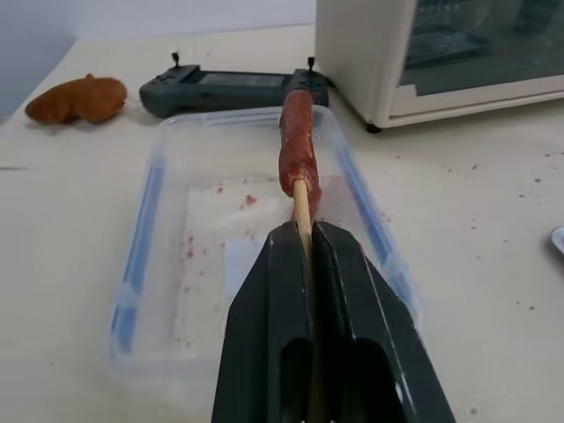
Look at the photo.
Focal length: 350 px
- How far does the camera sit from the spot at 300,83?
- ~396 mm
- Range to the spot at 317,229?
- ~86 mm
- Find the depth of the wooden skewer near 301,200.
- ~113 mm
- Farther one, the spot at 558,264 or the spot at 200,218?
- the spot at 200,218
